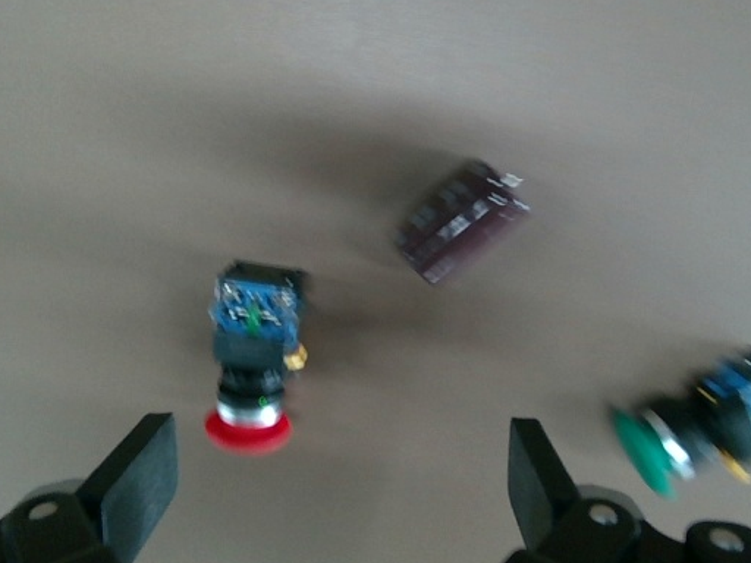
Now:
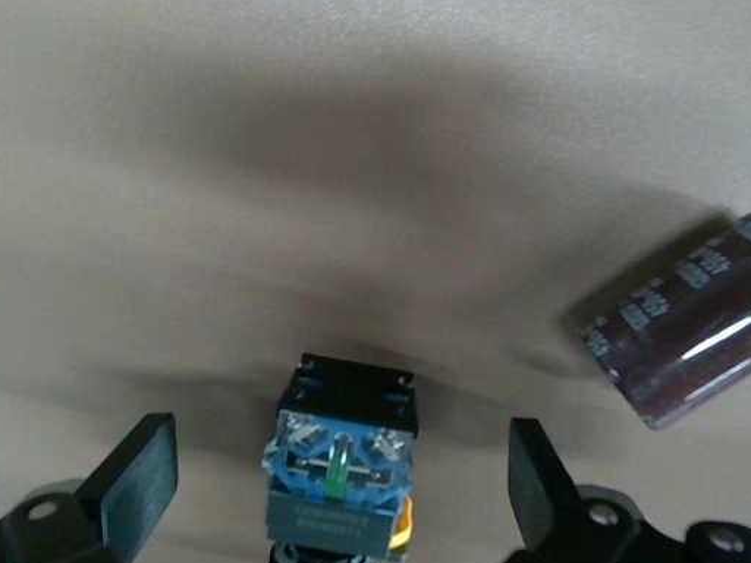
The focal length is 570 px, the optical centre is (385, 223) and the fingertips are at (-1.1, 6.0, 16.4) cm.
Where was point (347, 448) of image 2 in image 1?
[259, 305]
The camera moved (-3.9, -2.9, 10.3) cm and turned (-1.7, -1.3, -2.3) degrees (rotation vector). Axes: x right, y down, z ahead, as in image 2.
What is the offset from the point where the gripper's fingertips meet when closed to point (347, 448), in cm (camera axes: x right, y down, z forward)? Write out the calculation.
Match in image 1: (259, 305)
Lens distortion: small
With the camera's turn undone = (259, 305) rotated by (1.7, 1.3, 2.3) degrees = (270, 283)
Shift in y = 283 - 448 = -165 px
Pixels from centre = 283 - 223 = 60 px
Depth = (focal length * move down - pixels from centre * move ahead) / shift = (570 * (-2.9) - 60 * 10.3) / (-165) = (-1653 - 618) / (-165) = -2271 / (-165) = 13.8 cm
Right of the camera = (x - centre x) * depth / focal length = (347 - 385) * 13.8 / 570 = -0.9 cm
Down from the camera = (y - centre y) * depth / focal length = (448 - 223) * 13.8 / 570 = 5.4 cm
From the fingertips = (right, down, depth) - fingertips = (-0.9, 5.4, 13.8) - (-1.1, 6.0, 16.4) = (0.2, -0.6, -2.6) cm
Would the fingertips close on that exact spot? maybe
